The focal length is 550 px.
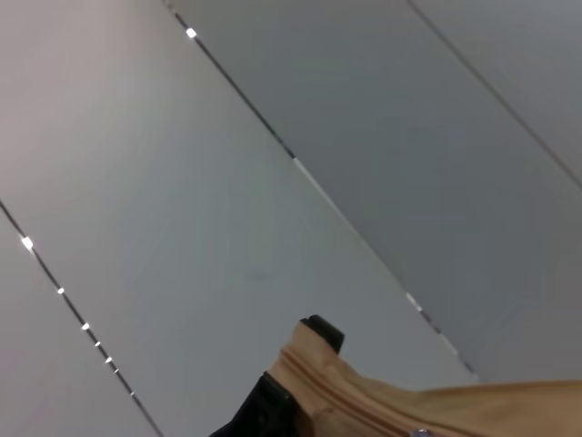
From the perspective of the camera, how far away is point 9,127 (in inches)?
32.73

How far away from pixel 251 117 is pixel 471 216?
40.3 centimetres

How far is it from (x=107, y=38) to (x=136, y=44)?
1.81 inches

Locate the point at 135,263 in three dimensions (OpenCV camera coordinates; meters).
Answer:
(-0.234, 0.064, 0.802)

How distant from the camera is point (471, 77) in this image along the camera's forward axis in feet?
1.85

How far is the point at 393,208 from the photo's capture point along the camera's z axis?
77.2 cm

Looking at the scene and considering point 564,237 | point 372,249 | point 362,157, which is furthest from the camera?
point 372,249

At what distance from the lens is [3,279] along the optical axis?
0.77m

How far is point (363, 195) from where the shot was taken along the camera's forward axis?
31.84 inches

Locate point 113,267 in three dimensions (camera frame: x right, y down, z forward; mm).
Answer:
(-265, 68, 796)

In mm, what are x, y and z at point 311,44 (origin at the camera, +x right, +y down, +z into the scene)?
(18, -226, 712)

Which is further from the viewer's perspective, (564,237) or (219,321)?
(219,321)

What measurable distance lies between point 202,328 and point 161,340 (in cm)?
5.8

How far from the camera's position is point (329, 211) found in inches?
34.46

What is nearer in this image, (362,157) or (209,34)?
(362,157)

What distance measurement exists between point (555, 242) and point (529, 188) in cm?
6.8

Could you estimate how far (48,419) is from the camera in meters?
0.72

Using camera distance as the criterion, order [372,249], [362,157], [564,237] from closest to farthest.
[564,237]
[362,157]
[372,249]

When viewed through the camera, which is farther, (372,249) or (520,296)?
(372,249)

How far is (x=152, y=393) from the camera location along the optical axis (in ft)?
2.47

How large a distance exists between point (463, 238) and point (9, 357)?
24.21 inches

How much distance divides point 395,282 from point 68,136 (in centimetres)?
54.7

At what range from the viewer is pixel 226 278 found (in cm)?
81.7
